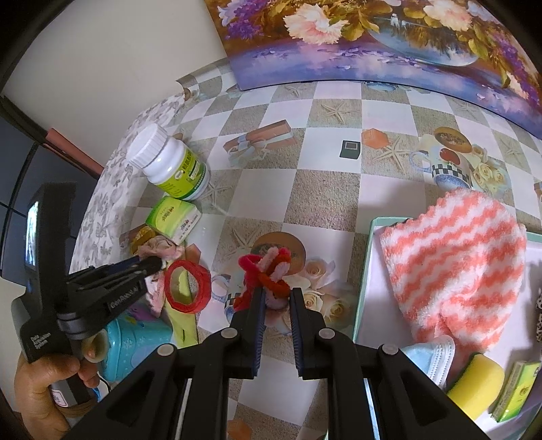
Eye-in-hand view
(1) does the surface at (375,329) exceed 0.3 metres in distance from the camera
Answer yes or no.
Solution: no
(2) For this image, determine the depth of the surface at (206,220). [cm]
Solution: 23.0 centimetres.
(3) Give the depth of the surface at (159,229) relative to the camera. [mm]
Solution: Its depth is about 210 millimetres.
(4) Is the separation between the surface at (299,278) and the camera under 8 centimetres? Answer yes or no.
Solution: no
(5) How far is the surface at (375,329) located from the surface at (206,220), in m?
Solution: About 0.203 metres.
